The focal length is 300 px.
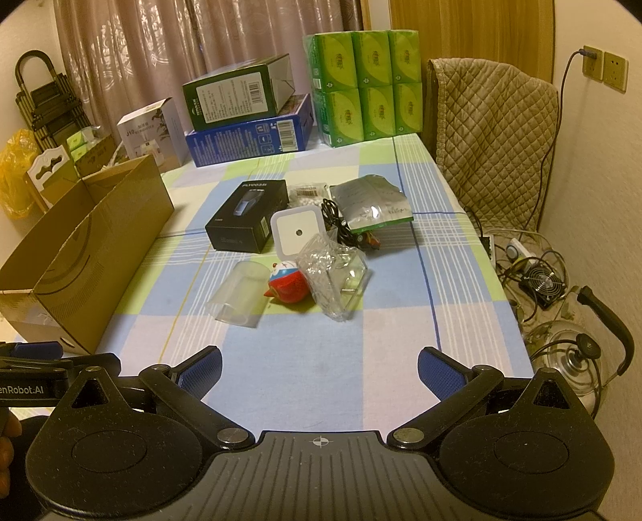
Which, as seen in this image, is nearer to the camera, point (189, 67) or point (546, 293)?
point (546, 293)

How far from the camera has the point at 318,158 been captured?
59.7cm

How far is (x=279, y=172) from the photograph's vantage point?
0.574 meters

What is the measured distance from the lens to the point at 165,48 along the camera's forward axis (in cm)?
114.1

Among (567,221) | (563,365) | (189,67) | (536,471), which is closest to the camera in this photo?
(536,471)

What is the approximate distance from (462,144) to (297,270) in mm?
647

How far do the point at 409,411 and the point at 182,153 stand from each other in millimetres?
788

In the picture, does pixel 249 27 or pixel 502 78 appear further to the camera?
pixel 249 27

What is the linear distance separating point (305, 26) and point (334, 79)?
1028 millimetres

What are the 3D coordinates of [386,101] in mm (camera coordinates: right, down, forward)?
(147, -395, 581)

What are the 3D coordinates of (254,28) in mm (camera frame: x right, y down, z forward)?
(-344, -1289, 1122)

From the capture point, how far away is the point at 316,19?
3.522 feet

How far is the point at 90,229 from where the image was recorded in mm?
313

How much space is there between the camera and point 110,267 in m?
0.358

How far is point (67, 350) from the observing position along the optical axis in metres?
0.303

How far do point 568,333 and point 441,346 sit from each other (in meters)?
0.341

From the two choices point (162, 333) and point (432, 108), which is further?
point (432, 108)

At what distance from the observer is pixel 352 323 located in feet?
1.006

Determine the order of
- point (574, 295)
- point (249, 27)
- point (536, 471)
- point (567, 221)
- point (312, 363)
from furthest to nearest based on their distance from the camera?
point (249, 27) > point (567, 221) > point (574, 295) > point (312, 363) > point (536, 471)

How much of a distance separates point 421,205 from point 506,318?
0.229m

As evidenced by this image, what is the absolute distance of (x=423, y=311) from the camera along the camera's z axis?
0.304m

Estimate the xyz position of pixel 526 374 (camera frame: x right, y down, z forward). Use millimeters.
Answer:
(198, 93, 229)

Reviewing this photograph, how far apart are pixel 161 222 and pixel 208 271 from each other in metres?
0.193
